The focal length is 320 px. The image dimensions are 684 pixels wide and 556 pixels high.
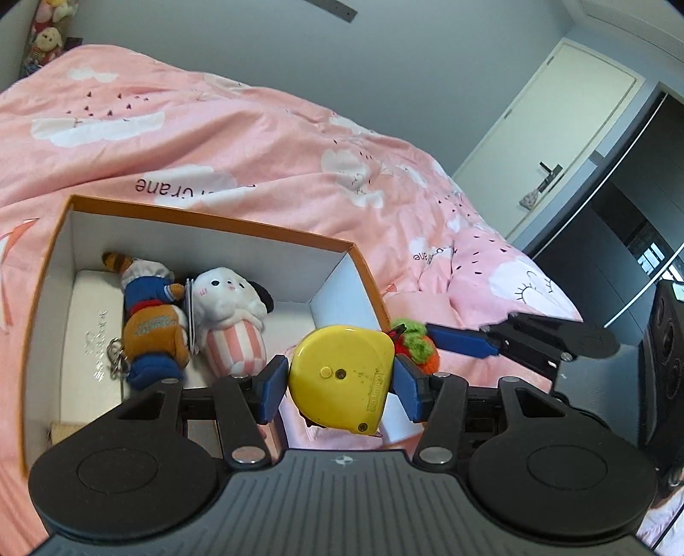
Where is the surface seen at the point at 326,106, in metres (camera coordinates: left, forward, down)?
(0.106, 1.837, -1.159)

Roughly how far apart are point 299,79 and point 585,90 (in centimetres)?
206.2

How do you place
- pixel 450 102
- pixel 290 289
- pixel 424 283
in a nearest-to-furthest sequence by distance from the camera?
pixel 290 289 < pixel 424 283 < pixel 450 102

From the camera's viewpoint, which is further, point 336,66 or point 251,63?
point 336,66

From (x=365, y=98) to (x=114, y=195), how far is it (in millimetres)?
1963

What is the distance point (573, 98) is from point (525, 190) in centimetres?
88.0

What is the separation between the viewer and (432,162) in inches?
52.91

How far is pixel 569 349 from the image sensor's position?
162mm

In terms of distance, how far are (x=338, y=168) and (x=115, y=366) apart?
1.786 feet

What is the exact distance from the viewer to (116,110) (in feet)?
1.29

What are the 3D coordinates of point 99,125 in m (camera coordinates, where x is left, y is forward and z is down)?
(0.356, 0.319, -0.233)

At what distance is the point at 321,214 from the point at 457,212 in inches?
26.88

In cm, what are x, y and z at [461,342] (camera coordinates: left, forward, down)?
(-8.1, 20.6, 3.9)

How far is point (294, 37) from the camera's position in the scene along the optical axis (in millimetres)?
1421

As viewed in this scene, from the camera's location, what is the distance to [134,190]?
33.3 centimetres

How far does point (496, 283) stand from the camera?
508mm

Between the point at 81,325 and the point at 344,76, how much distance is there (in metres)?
2.03

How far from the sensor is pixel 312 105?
99.0 centimetres

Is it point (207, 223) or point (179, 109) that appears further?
point (179, 109)

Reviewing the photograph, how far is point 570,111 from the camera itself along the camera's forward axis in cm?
162.5

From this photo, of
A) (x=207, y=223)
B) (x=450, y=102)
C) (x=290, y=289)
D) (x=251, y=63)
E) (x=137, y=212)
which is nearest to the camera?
(x=137, y=212)

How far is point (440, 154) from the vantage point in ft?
7.80

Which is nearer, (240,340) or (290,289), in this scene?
(240,340)
